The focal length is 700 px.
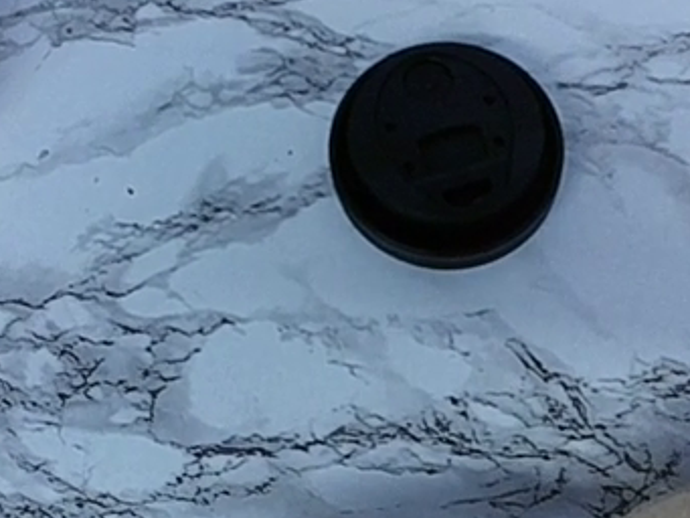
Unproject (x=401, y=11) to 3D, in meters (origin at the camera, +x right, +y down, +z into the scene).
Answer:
(0.026, -0.108, 0.294)

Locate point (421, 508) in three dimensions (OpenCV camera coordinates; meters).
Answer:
(0.028, 0.089, 0.238)

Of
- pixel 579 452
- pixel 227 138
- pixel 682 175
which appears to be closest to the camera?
pixel 579 452

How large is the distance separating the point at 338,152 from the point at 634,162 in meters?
0.12

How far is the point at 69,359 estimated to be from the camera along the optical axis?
0.27 meters

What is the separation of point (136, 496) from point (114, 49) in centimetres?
20.3

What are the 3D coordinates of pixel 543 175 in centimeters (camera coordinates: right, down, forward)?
(7.2, -3.0, 24.6)

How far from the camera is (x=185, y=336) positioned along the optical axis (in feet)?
0.88

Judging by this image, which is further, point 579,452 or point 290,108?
point 290,108

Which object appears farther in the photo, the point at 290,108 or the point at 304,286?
the point at 290,108

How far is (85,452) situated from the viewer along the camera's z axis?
0.26 metres

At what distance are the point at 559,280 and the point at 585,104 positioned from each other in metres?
0.07

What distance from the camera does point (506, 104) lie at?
0.25m

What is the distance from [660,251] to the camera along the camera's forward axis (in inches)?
9.88

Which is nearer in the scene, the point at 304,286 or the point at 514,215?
the point at 514,215

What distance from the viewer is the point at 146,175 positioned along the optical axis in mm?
288

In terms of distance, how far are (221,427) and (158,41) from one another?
17.7 cm

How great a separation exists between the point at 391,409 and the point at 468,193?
0.08 metres

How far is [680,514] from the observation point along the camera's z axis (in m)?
0.18

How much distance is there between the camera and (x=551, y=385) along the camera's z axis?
9.59 inches

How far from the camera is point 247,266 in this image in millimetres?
271

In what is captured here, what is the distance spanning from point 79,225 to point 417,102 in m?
0.15

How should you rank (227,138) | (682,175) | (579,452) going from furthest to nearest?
(227,138), (682,175), (579,452)
